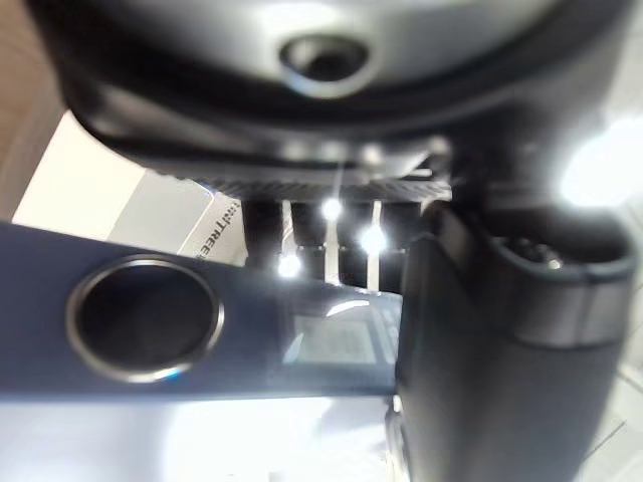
Along the viewing direction, how far away is the point at [160, 360]?
61 mm

Would you say the point at [258, 420] sits under 30 mm away from the camera? True or false?
false

the camera and the point at [354, 436] more than 200 mm apart? True or false?
false

